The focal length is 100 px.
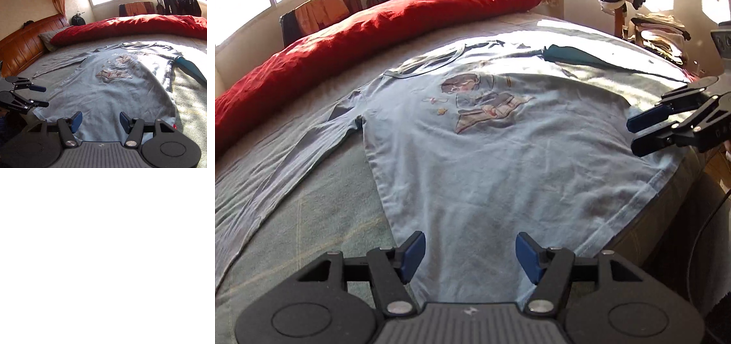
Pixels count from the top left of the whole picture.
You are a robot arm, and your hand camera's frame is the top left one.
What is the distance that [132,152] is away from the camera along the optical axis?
0.047 meters

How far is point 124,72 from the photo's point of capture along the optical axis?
24.8 cm

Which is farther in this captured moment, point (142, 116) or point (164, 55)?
point (164, 55)

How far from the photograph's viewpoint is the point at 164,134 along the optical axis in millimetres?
58

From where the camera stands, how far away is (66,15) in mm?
1529

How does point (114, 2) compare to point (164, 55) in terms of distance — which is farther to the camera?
point (114, 2)

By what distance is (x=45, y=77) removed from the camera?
393 millimetres

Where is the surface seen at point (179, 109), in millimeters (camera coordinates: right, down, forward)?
(134, 42, 138)

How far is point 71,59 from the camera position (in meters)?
0.433

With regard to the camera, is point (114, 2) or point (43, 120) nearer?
point (43, 120)

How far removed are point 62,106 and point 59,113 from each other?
0.020 metres

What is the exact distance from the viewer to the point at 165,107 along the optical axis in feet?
0.484

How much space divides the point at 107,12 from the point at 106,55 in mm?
2435

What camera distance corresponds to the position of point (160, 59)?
24.1 cm

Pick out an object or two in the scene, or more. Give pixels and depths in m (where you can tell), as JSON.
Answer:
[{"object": "wooden headboard", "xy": [22, 42], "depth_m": 0.870}, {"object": "red duvet", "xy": [132, 27]}]

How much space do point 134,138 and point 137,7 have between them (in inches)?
75.69

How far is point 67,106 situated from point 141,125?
7.34 inches

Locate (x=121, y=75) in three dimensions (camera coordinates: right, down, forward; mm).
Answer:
(43, -22, 246)
